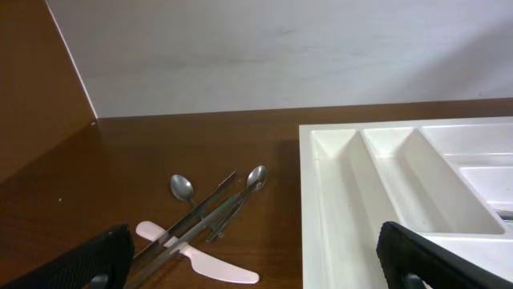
(1) Test item: indicate whether the white plastic utensil near 209,266 is located left or right of the gripper.
Solution: left
(2) To get the white plastic utensil near 209,266 straight ahead of the gripper, up or down in its camera view?
Solution: down
(3) What distance separates the white plastic utensil near 209,266 from the camera?
Solution: roughly 27 cm
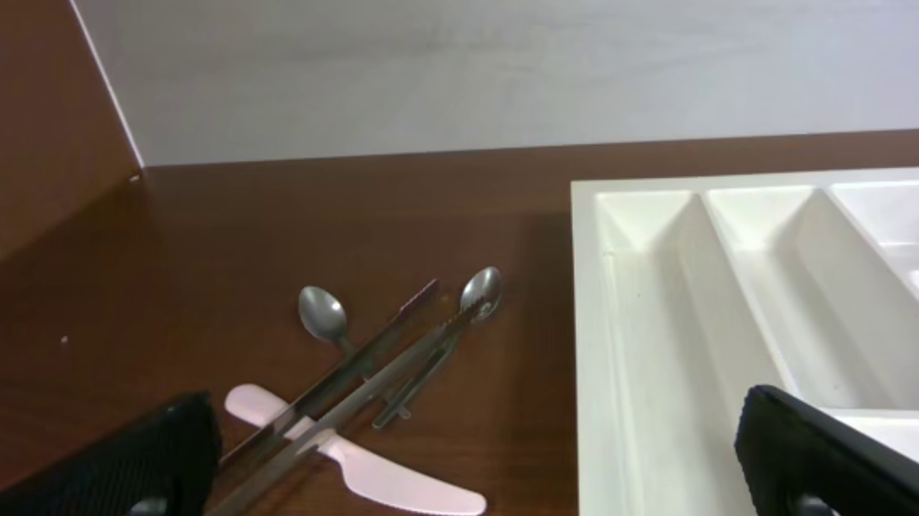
(4) Test item: indicate whether the pale pink plastic knife is located left or right of the gripper.
Solution: left
(5) To get the pale pink plastic knife straight ahead of the gripper, up or down in its camera view?
Solution: down
(6) What distance separates the pale pink plastic knife from the camera?
Solution: roughly 27 cm
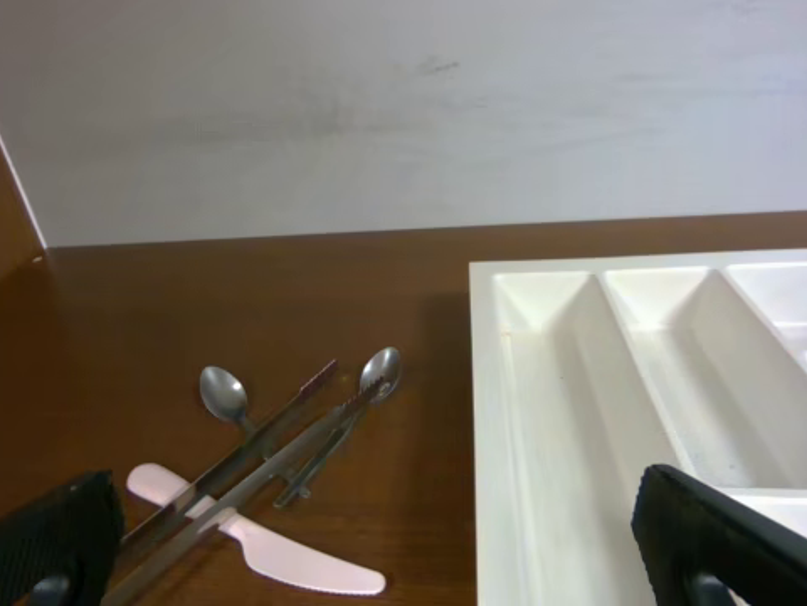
(7) Test item: indicate whether the white plastic utensil near 281,558 is located left or right of the gripper.
Solution: left
(8) To get the white plastic utensil near 281,558 straight ahead of the gripper, up or down in its camera view?
Solution: down
(9) What distance separates the white plastic utensil near 281,558 from the camera?
Solution: roughly 27 cm
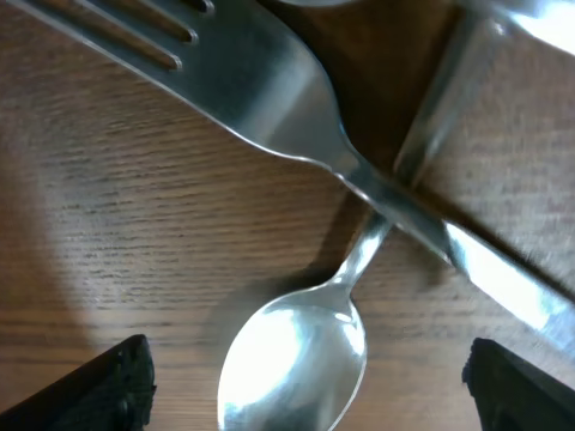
(10) Test item: indicate whether the fork is located left or right of the gripper.
Solution: left
(11) To get the fork straight ahead of the gripper, up or down in its camera view?
Solution: up
(12) What distance separates the fork from the camera?
Solution: roughly 9 cm
